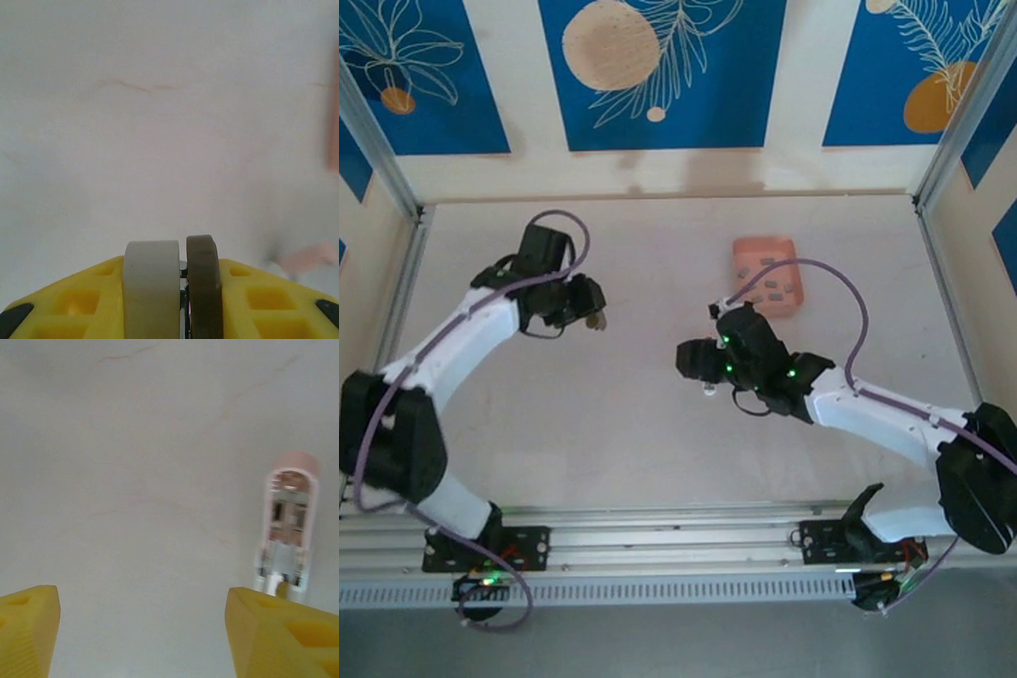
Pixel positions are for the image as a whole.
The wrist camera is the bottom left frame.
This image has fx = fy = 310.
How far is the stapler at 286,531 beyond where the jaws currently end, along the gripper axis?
around 7.2 cm
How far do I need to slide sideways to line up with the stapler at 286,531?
8.0 cm to the right
